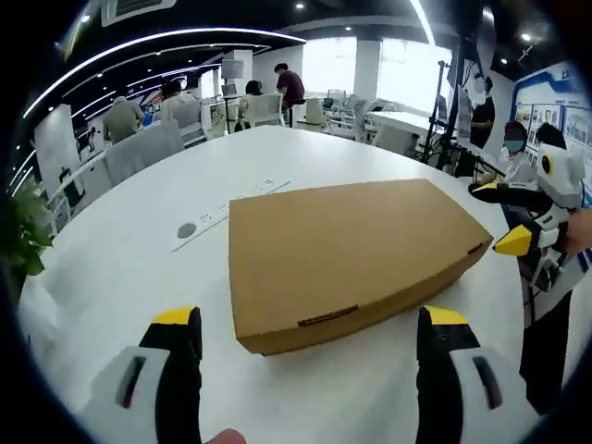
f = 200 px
In this image, the depth of the closed cardboard shoe box at [347, 260] is roughly 15.1 cm.
Comparing the spot at [358, 69] with the white table at [140, 250], the nearer to the camera is the white table at [140, 250].
Along the camera's viewing axis, the spot at [297, 283] is 13.4 cm out.
From the viewpoint of this photo, the spot at [460, 186] is 49.3 cm away.
The spot at [453, 240] lies at roughly 16.5 cm from the camera.
From where the picture was taken, the spot at [433, 95] is about 275.7 cm away.
The estimated distance from the closed cardboard shoe box at [347, 260] to the white table at [140, 250] is 36.3 cm.
